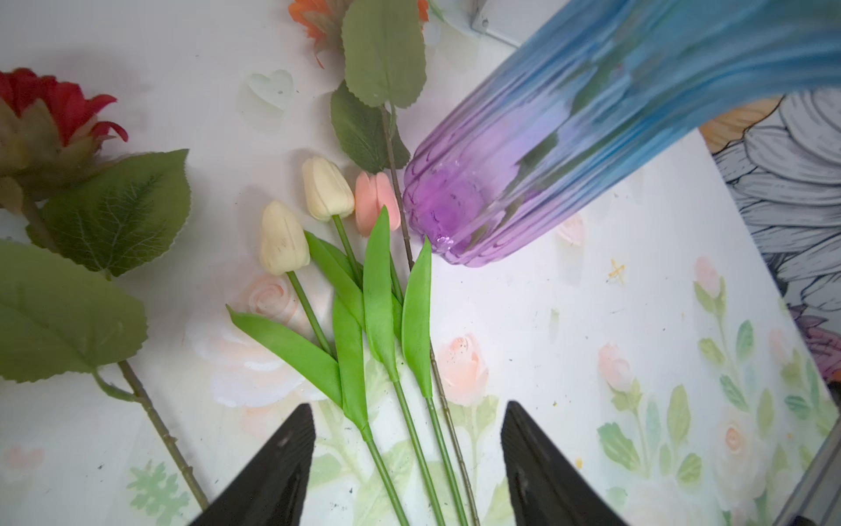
Q1. Rotate the picture so its left edge becomes the top. Is the red flower at 74,112 now above or below the vase at 626,72?
A1. Above.

Q2. Trimming one side off the image so that the red flower at 74,112 is cut out, which side goes, the left or right?
A2. Left.

Q3. After a left-right flip of the image, is the vase at 626,72 to the left or right of the green thorny stem at 390,150?
A3. Left.

Q4. A robot must reject the incorrect claim about distance to the camera. Which does it reject: the green thorny stem at 390,150 is nearer or the vase at 626,72 is nearer?
A4. The green thorny stem is nearer.

Q5. Which direction should the red flower at 74,112 be pushed, toward the camera or away from the camera, so it ends up the same distance from the lens as the vase at 626,72?
A5. Toward the camera.

